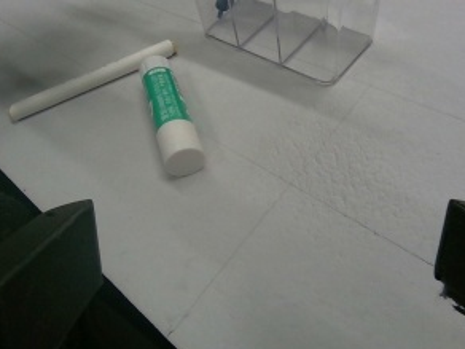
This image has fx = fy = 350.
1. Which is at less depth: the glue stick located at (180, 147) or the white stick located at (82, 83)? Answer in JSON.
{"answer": "glue stick"}
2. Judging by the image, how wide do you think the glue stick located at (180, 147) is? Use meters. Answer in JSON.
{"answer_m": 0.021}
